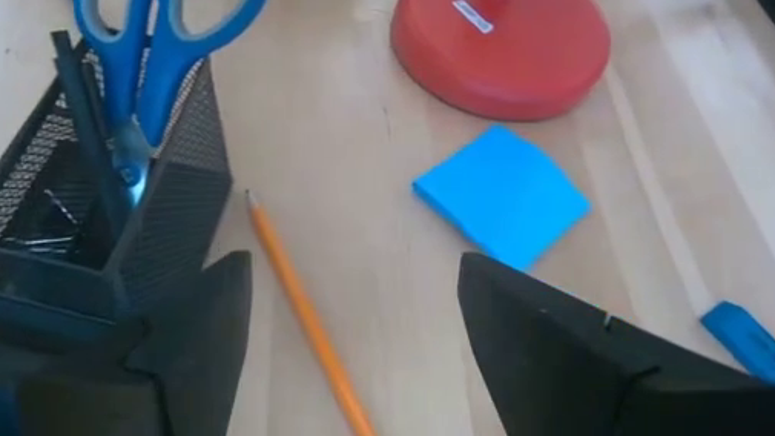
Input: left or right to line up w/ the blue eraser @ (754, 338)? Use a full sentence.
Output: Compared with the jaws, the blue eraser @ (754, 338) is off to the right.
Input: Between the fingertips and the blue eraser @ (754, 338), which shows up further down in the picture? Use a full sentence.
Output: In the picture, the blue eraser @ (754, 338) appears further down.
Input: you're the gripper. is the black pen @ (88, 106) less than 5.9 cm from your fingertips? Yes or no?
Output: no
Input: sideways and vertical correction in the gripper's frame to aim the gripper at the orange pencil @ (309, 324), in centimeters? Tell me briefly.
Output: Go 1.3 cm left and 8.8 cm down.
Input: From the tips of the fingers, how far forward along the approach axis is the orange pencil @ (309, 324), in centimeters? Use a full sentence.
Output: In the gripper's forward direction, the gap from the tips to the orange pencil @ (309, 324) measures 11.3 cm.
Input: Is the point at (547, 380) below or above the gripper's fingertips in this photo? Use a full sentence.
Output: In the photo, the point at (547, 380) is below the gripper's fingertips.
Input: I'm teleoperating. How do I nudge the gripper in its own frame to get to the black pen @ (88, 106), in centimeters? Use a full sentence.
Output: It's 9.9 cm left, 2.1 cm up and 9.8 cm forward in the gripper's frame.
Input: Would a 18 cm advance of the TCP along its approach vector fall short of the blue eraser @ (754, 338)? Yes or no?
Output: no
